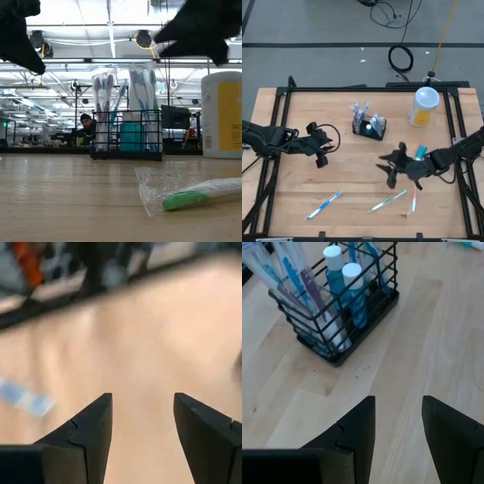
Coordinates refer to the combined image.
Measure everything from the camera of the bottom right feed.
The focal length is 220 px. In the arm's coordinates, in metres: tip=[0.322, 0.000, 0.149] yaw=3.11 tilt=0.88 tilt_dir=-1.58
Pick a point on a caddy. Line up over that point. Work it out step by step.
Caddy: at (331, 306)
Where the gripper would land: (392, 453)
Gap right in the picture ≈ -0.062 m
Gap up in the picture ≈ 0.137 m
Picture right, in the arm's axes = (cos(yaw), sin(yaw)) = (cos(3.11), sin(3.11)) = (-1.000, 0.032)
Picture up, in the arm's axes = (-sin(yaw), cos(yaw)) = (-0.032, -1.000)
Move = gap right × picture right + gap up × picture up = -0.062 × (-1.000, 0.032) + 0.137 × (-0.032, -1.000) = (0.058, -0.139) m
Goal = tip + move = (0.322, 0.000) + (0.058, -0.139) = (0.380, -0.139) m
Length of the move = √(0.058² + (-0.139)²) = 0.151 m
Lined up before the move (within 0.02 m)? 0.151 ≥ 0.02, so no
